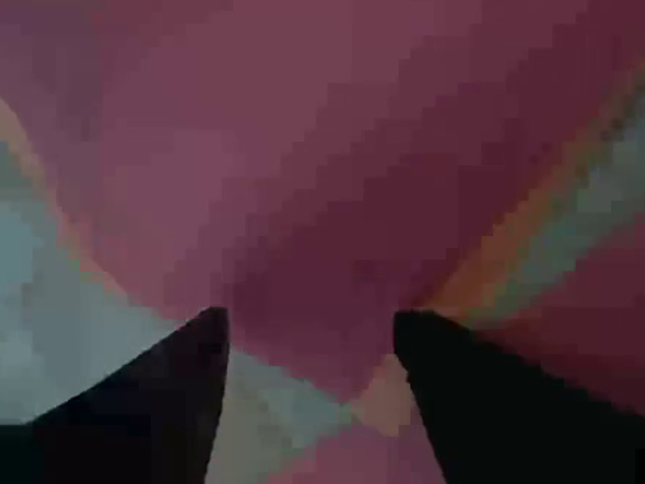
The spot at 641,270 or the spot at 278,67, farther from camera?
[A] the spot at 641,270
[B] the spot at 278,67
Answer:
B
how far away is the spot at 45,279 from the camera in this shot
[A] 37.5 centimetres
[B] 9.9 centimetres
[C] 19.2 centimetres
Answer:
C
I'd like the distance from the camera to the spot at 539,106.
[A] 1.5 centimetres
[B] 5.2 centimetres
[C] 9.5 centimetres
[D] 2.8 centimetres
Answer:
C
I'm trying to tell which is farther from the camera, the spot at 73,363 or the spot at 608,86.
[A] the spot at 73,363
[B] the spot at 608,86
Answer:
A
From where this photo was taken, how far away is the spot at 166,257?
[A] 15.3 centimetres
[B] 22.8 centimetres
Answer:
A
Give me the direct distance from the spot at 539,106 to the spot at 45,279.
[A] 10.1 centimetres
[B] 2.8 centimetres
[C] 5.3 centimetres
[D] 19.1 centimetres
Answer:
D
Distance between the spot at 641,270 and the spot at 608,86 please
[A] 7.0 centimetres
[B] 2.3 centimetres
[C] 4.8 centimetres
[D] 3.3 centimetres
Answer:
D
